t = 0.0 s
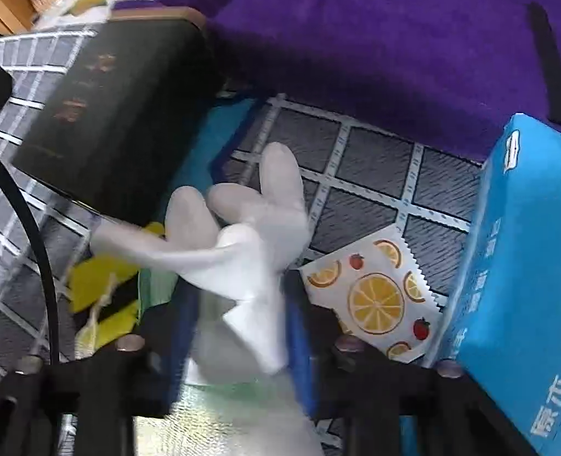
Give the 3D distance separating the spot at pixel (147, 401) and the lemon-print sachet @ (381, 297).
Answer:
11.5 cm
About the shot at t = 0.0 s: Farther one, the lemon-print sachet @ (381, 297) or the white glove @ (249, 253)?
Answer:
the lemon-print sachet
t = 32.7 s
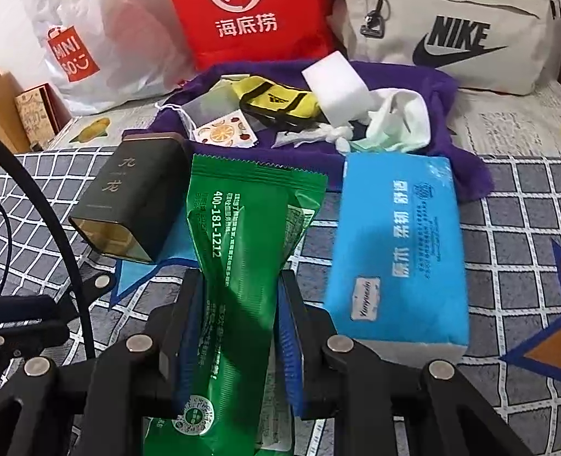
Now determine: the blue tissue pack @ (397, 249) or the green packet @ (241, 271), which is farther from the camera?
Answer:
the blue tissue pack
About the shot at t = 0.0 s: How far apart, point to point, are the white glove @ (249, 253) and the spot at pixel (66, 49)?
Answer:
29.3 cm
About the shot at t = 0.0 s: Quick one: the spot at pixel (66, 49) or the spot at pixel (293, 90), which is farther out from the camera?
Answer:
the spot at pixel (66, 49)
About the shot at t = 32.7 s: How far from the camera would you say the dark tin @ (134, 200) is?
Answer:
26.7 cm
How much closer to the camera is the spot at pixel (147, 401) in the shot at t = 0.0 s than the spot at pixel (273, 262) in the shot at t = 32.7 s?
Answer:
5.0 cm
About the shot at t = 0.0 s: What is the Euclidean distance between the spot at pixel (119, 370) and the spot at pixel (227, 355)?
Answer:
4.6 cm
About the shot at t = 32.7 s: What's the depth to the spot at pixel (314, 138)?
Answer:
35.0 cm
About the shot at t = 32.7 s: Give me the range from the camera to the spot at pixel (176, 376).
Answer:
6.9 cm
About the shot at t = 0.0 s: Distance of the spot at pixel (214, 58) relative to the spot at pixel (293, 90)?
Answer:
5.0 cm
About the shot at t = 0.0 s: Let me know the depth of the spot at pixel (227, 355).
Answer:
10.7 cm
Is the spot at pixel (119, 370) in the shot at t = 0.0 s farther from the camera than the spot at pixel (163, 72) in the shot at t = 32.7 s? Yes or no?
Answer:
no
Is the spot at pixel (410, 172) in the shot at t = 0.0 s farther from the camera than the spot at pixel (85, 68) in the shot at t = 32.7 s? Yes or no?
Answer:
no
